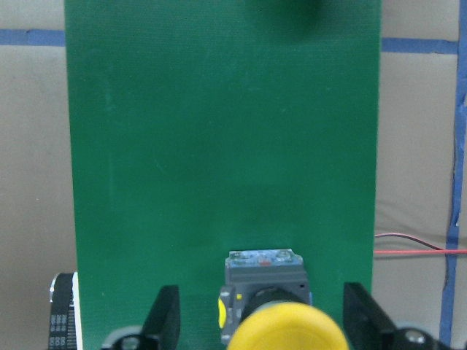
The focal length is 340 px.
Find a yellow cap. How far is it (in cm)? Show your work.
Location: (292, 326)
Opposite edges: (239, 325), (337, 325)
Size in the image = 337 − 239 = 98 px
Actual size ≈ 4.0 cm
Depth = focal length × actual size / size in the image = 340 × 4.0 / 98 = 13.9 cm
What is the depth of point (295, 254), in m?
0.172
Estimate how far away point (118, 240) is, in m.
0.165
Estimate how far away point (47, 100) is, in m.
0.226
